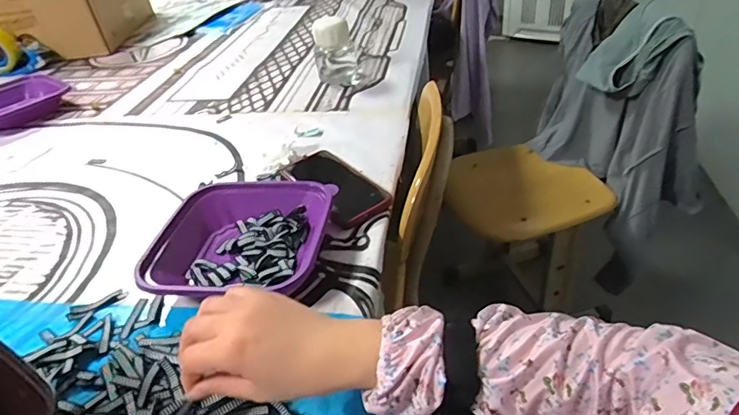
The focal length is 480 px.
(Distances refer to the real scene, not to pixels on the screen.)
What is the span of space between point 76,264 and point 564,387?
59.1 centimetres

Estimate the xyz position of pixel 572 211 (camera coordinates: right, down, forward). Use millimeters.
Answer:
(542, 9, 1241)

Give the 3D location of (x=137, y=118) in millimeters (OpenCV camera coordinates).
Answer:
(-480, -184, 1021)

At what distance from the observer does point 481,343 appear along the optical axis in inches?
13.54

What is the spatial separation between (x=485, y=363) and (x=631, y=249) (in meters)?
1.222

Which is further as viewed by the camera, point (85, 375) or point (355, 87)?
point (355, 87)

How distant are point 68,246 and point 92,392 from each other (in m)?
0.284

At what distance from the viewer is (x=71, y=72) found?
1.405m

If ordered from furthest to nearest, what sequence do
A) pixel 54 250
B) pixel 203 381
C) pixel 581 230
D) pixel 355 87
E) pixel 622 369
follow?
pixel 581 230
pixel 355 87
pixel 54 250
pixel 203 381
pixel 622 369

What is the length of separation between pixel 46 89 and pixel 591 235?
1461 millimetres

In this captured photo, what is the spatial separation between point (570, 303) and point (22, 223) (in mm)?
1349

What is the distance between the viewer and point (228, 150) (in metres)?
0.833

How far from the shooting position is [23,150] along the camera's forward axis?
3.180ft

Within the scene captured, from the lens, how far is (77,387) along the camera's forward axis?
1.529 ft

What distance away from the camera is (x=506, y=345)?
0.346 meters

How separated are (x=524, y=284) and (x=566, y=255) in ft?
0.845

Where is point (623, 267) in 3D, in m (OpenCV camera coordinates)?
(0.771, 0.183, 1.402)

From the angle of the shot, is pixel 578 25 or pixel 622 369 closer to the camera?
pixel 622 369

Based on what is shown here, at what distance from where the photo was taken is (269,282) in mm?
524

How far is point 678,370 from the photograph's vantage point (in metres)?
0.286

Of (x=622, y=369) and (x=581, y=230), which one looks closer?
(x=622, y=369)

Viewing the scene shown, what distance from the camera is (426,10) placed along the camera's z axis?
4.993 feet

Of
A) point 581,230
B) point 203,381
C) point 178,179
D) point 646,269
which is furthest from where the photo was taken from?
point 646,269
